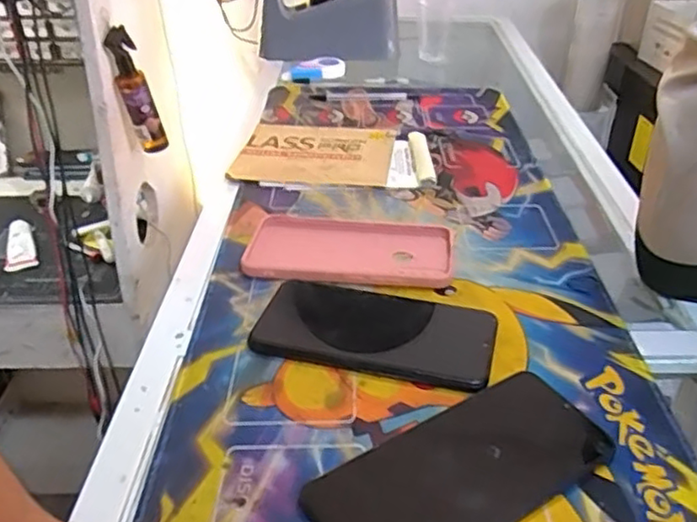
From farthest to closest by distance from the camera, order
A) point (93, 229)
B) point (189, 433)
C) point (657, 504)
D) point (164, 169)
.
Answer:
1. point (164, 169)
2. point (93, 229)
3. point (189, 433)
4. point (657, 504)

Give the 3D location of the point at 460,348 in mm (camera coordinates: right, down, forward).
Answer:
(73, 57, 419)

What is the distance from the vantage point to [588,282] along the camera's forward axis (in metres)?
0.486

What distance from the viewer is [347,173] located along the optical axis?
63.7 centimetres

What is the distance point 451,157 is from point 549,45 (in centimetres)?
65.6

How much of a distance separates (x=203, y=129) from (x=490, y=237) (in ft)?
2.816

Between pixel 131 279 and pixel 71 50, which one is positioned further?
pixel 71 50

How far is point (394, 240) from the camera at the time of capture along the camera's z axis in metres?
0.529

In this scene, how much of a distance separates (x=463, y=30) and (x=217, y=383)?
89.3 centimetres

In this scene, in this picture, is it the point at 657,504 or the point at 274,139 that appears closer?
the point at 657,504

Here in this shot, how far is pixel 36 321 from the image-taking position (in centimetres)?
97.3

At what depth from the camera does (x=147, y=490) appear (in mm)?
345

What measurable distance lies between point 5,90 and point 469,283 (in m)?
1.074

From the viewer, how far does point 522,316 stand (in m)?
0.457

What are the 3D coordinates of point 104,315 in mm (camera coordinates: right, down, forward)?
(-351, 78, 957)

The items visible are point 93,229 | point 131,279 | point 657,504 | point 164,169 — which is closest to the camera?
point 657,504

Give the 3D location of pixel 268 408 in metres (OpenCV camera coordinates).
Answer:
(-0.047, 0.088, 0.388)

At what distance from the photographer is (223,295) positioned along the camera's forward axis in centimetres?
48.1

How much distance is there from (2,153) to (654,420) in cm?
126.1

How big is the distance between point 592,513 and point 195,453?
214 millimetres

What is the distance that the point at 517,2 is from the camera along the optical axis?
1166mm

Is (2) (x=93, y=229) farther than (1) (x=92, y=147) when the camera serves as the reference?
No

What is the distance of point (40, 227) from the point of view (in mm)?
1093
